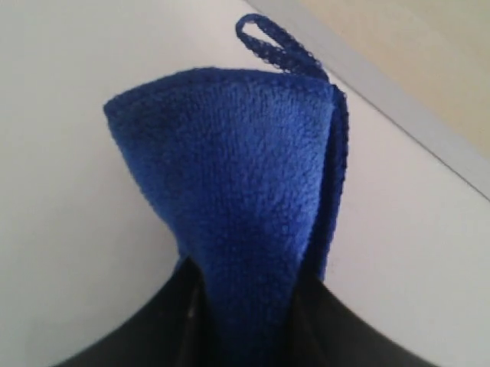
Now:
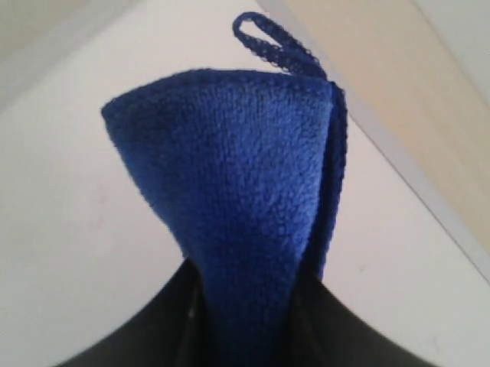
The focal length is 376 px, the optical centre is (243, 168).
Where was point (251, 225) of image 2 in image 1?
moved
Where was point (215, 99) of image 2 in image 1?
moved
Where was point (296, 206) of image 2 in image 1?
moved
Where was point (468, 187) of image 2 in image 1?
out of view
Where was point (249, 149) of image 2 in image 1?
moved
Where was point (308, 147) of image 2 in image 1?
moved
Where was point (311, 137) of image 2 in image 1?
moved
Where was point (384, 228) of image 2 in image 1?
[369, 199]
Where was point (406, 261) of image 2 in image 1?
[412, 248]
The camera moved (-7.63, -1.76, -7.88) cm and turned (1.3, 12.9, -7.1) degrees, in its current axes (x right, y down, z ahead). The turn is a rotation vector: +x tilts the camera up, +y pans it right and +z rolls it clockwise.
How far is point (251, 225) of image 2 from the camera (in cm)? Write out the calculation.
Match in image 1: it moved, so can't triangulate
Depth ~ 8.4 cm
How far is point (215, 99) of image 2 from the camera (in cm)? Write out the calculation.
Match in image 1: it moved, so can't triangulate
Depth ~ 8.3 cm
